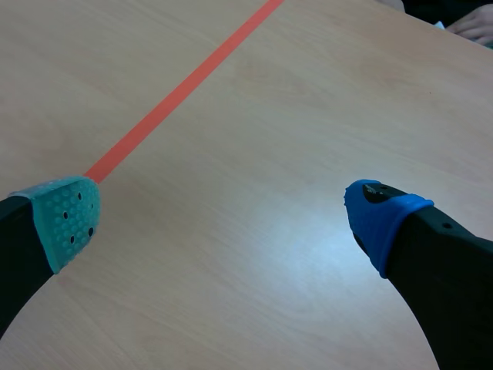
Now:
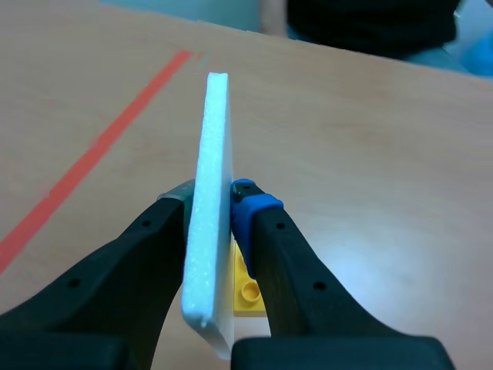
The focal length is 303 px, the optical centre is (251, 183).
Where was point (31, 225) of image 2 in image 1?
[168, 104]
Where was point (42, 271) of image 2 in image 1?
[178, 136]
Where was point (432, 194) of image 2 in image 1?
[467, 150]
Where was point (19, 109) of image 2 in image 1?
[151, 14]
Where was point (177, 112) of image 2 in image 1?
[276, 42]
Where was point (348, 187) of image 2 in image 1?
[403, 130]
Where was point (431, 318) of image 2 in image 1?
hidden
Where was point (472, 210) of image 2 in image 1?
out of view
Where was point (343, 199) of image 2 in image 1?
[397, 137]
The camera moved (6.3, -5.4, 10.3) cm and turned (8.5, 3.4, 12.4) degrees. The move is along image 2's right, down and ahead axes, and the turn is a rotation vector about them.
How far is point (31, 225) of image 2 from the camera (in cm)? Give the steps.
Match in image 1: (168, 104)
Lens distortion: small
Corrected for the turn = (168, 104) rotated by (-8.5, -3.4, -12.4) degrees = (140, 170)
Disparity in x = 140 − 31 = 109 px
Pixels from centre = 140 − 251 = -111 px
Depth = (focal length × move right − pixels from centre × move ahead) ÷ disparity = (303 × 6.3 − (-111) × 10.3) ÷ 109 = (1908.9 − (-1143.3)) ÷ 109 = 3052.2 ÷ 109 = 28.0 cm
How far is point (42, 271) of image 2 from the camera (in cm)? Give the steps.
Match in image 1: (178, 136)
Lens distortion: small
Corrected for the turn = (178, 136) rotated by (-8.5, -3.4, -12.4) degrees = (156, 199)
Disparity in x = 156 − 42 = 114 px
Pixels from centre = 156 − 251 = -95 px
Depth = (focal length × move right − pixels from centre × move ahead) ÷ disparity = (303 × 6.3 − (-95) × 10.3) ÷ 114 = (1908.9 − (-978.5)) ÷ 114 = 2887.4 ÷ 114 = 25.3 cm
